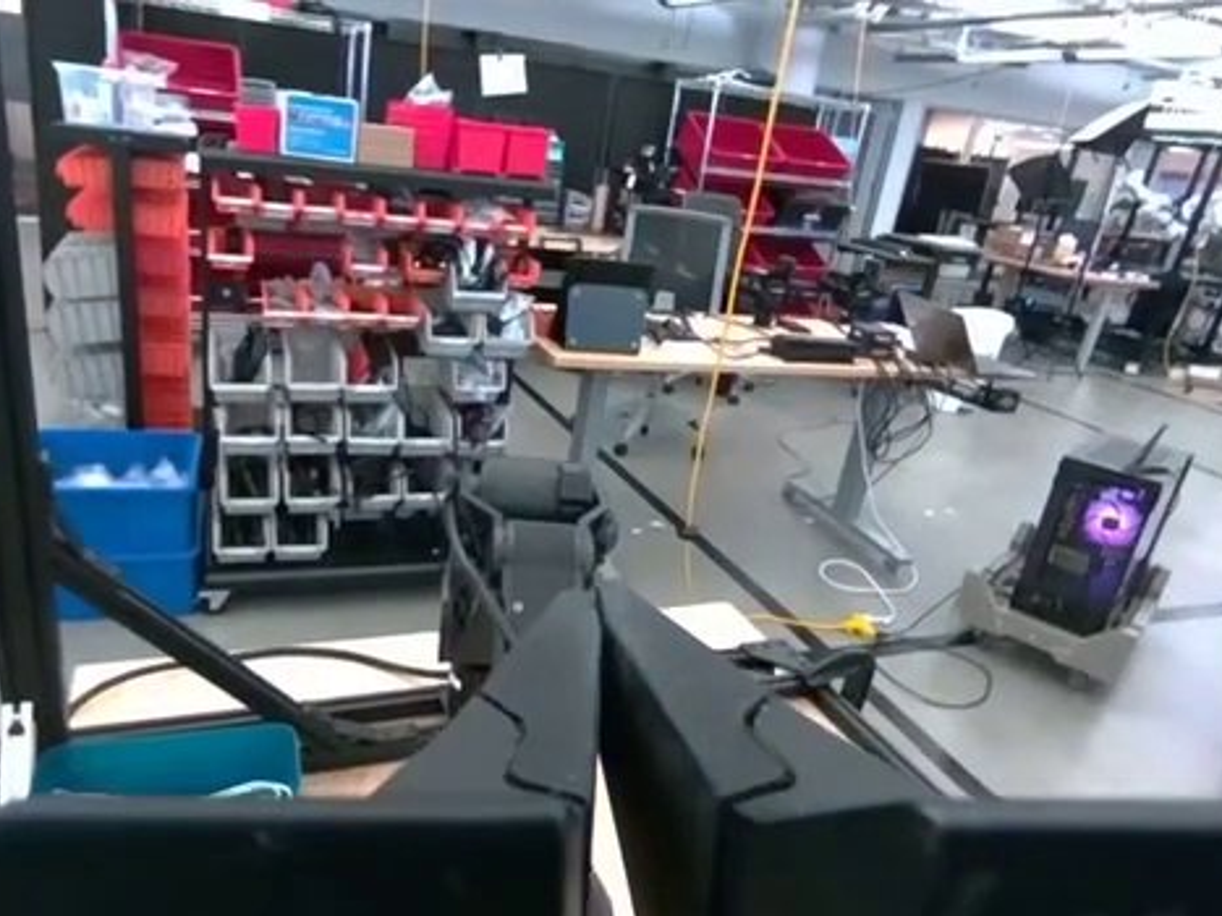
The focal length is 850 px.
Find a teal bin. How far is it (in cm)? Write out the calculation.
Location: (197, 762)
Edge pixels: (34, 771), (300, 756)
Size in pixels = sqrt((300 - 34)^2 + (771 - 756)^2) = 266 px
True size: about 19.2 cm
Depth = focal length * true size / size in pixels = 850 * 19.2 / 266 = 61.4 cm
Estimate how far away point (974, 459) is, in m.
4.430
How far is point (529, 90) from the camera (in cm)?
501.2
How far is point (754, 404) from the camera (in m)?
4.929
